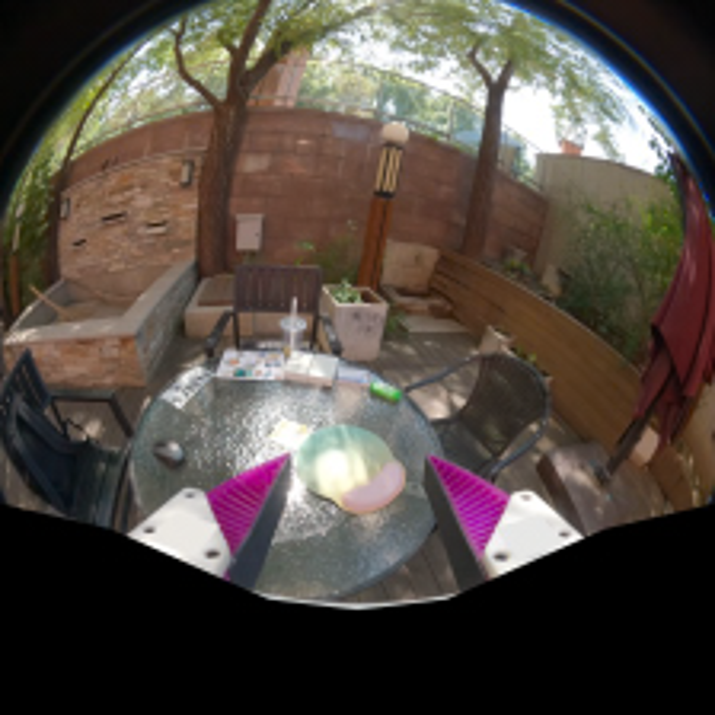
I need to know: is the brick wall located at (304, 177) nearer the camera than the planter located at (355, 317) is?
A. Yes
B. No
B
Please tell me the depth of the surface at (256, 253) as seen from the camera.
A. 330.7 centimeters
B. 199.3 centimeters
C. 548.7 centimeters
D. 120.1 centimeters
A
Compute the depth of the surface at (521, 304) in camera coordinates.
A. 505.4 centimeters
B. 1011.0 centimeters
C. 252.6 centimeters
C
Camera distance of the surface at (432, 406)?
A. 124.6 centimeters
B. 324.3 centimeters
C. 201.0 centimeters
C
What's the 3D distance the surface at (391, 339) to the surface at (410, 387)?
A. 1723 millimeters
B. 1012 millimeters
A
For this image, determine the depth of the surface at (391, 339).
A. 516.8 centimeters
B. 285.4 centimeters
B
